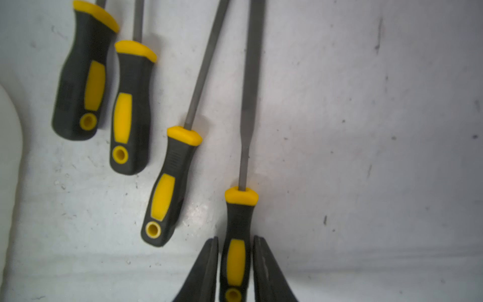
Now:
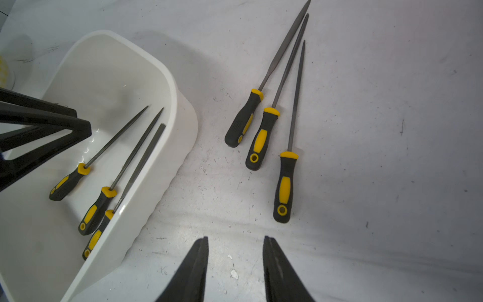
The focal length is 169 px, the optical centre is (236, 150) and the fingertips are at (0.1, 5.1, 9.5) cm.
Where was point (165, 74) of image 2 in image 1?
out of view
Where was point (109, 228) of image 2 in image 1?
out of view
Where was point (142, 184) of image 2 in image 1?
out of view
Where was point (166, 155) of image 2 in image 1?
out of view
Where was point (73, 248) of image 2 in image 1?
out of view
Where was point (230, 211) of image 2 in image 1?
[123, 241]
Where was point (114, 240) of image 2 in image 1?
out of view
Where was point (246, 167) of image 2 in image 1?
[116, 172]
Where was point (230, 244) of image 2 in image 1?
[136, 286]
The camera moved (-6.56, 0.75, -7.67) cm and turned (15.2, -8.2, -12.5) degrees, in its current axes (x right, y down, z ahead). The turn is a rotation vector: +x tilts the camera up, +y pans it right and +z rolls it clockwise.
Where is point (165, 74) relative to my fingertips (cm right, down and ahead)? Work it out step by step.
In image 1: out of view, so can't triangulate
Depth ≈ 14.6 cm
Right of the camera ≈ -6.1 cm
Down from the camera ≈ -6.2 cm
Offset = (right, down, depth) - fingertips = (-6.1, -6.2, 14.6) - (0.1, 5.1, 9.5) = (-6.2, -11.3, 5.1) cm
Between the fingers? no
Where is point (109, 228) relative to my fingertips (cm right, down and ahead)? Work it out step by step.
In image 1: out of view, so can't triangulate
Depth ≈ 13.7 cm
Right of the camera ≈ -10.3 cm
Down from the camera ≈ 5.9 cm
Offset = (right, down, depth) - fingertips = (-10.3, 5.9, 13.7) - (0.1, 5.1, 9.5) = (-10.4, 0.8, 4.2) cm
Between the fingers? no
